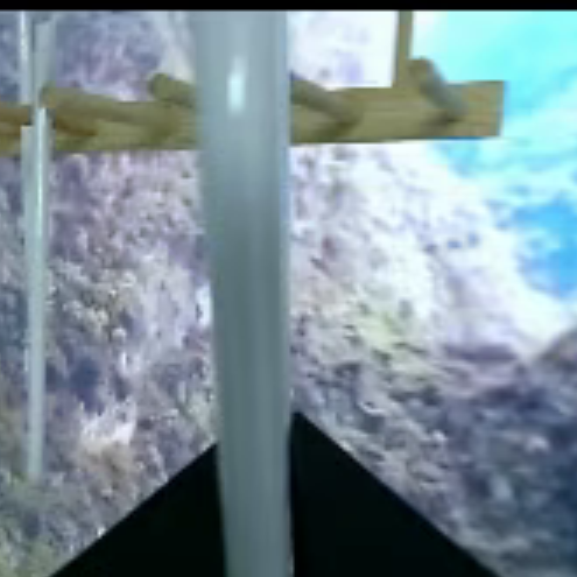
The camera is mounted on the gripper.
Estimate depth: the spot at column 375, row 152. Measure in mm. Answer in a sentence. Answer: The camera is 340 millimeters from the spot at column 375, row 152.
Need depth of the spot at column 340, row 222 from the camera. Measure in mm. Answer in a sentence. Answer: I'd estimate 346 millimeters.
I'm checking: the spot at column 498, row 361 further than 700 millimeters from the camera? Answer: no
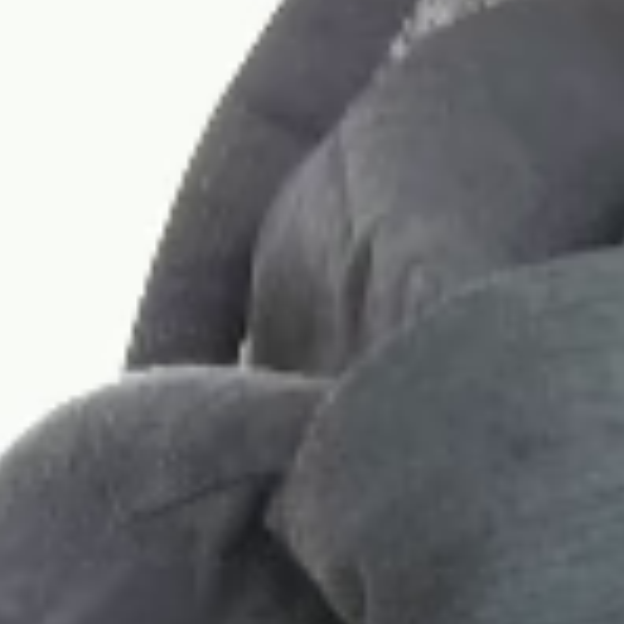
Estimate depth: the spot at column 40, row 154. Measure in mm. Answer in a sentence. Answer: The camera is 317 millimeters from the spot at column 40, row 154.
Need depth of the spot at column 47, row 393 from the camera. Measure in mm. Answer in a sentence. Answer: I'd estimate 318 millimeters.
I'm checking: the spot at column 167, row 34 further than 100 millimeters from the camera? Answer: yes
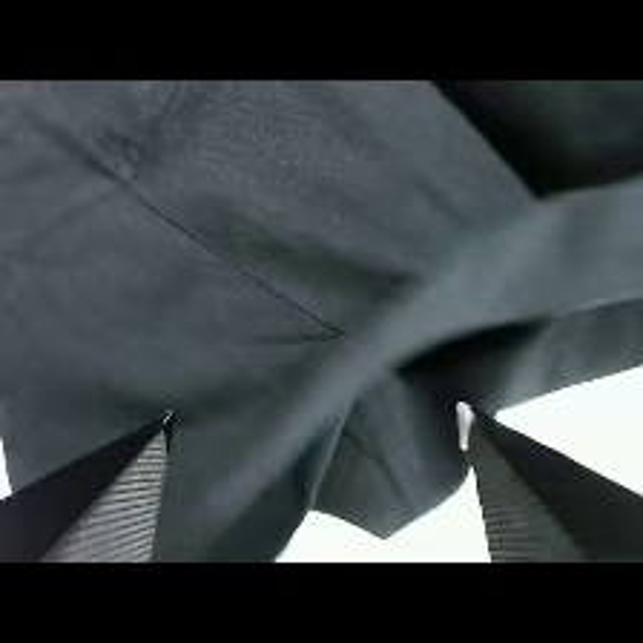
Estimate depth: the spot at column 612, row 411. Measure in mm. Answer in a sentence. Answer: The camera is 419 millimeters from the spot at column 612, row 411.
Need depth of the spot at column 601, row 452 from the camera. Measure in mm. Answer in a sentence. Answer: I'd estimate 426 millimeters.
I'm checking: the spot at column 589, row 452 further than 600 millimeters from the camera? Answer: no
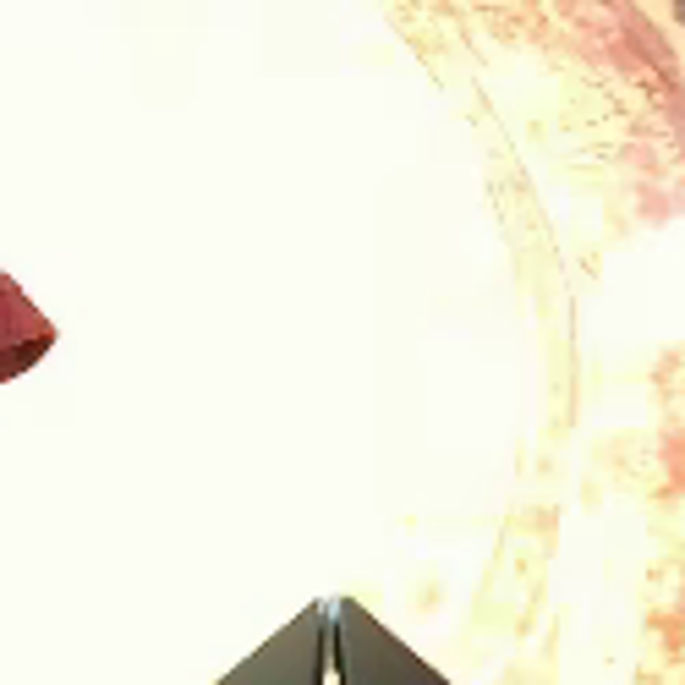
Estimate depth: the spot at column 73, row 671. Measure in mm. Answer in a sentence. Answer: The camera is 530 millimeters from the spot at column 73, row 671.
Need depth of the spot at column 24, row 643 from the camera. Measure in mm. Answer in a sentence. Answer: I'd estimate 534 millimeters.
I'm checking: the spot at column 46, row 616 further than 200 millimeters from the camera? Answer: yes
